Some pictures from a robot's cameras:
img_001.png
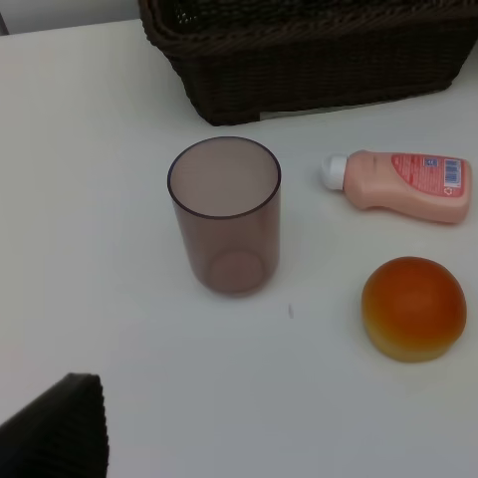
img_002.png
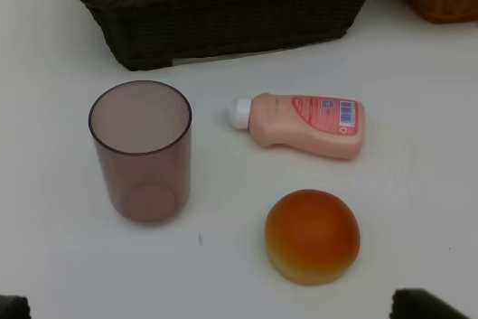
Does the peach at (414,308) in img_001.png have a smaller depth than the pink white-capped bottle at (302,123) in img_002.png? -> yep
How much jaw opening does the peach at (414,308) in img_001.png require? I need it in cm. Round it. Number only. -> 7
